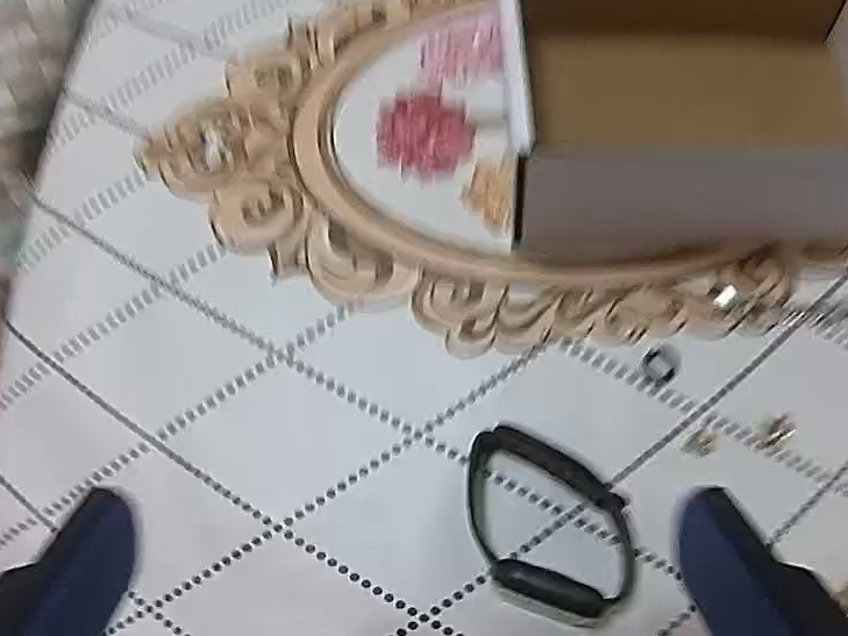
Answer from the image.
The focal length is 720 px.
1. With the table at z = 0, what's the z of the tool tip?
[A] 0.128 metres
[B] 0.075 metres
A
